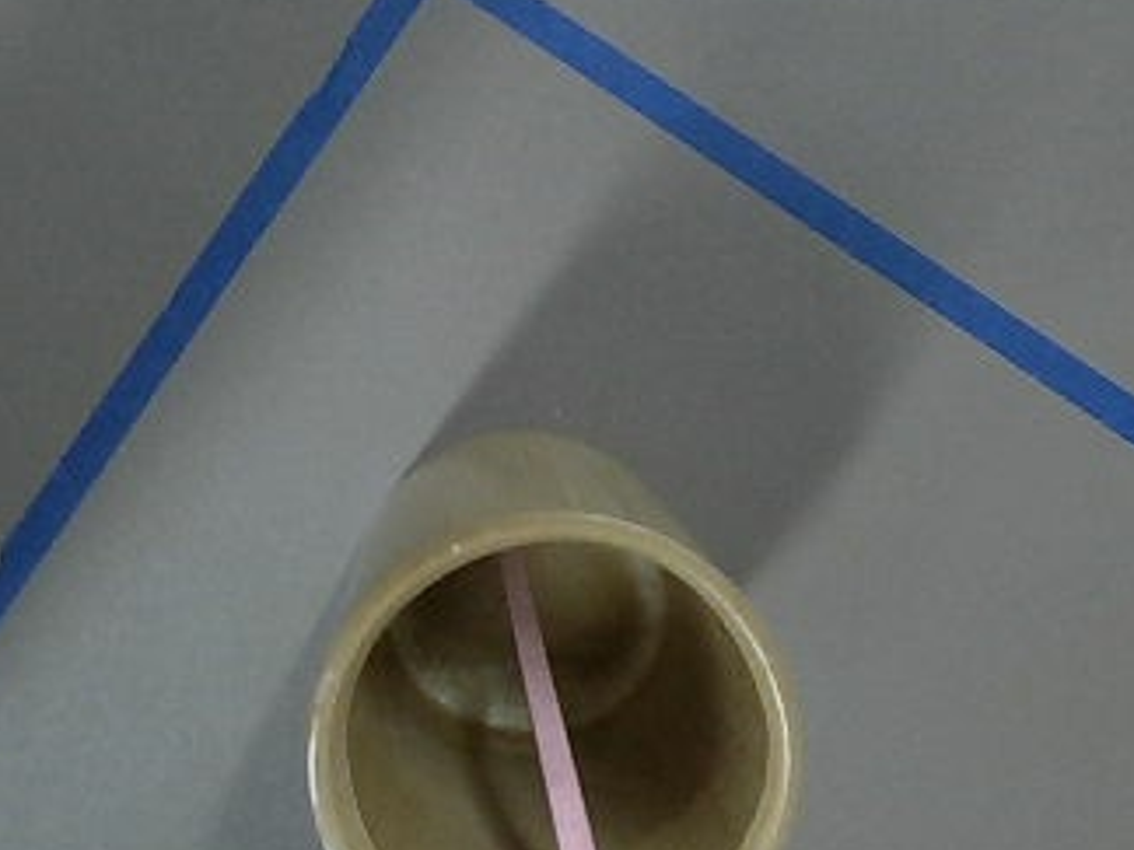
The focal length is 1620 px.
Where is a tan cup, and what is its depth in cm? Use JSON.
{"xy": [663, 655], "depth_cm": 38.4}
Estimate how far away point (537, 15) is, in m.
0.396
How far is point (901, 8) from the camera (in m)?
0.397
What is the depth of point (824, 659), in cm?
39.8
